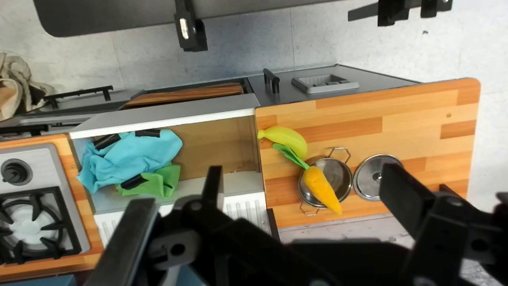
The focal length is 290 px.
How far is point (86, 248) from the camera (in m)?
0.585
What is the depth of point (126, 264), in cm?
7.7
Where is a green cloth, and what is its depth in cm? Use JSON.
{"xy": [159, 187], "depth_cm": 52.6}
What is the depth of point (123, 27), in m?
0.331
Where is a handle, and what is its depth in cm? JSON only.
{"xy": [335, 148], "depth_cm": 53.9}
